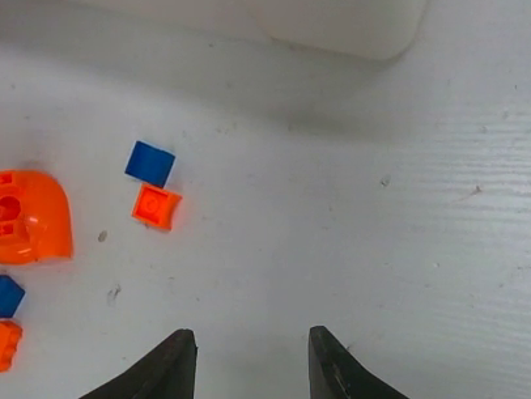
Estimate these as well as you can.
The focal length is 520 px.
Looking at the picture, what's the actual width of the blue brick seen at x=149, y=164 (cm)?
In reality, the blue brick seen at x=149, y=164 is 1.8 cm wide.
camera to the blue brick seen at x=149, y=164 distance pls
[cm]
The camera sees the blue brick seen at x=149, y=164 at a depth of 22.4 cm.
